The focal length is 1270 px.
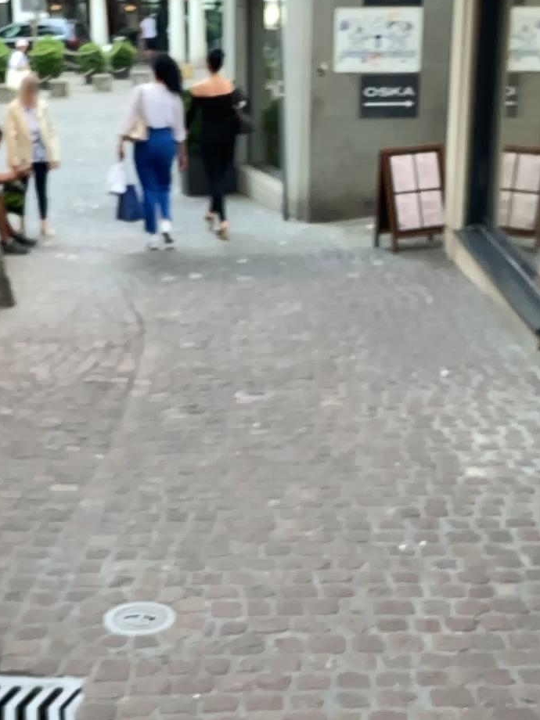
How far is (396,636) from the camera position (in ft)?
11.4

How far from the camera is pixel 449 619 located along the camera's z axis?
358 cm

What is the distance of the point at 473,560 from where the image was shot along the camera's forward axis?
3.98m

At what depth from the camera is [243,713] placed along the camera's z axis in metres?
3.10

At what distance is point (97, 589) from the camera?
12.5 ft
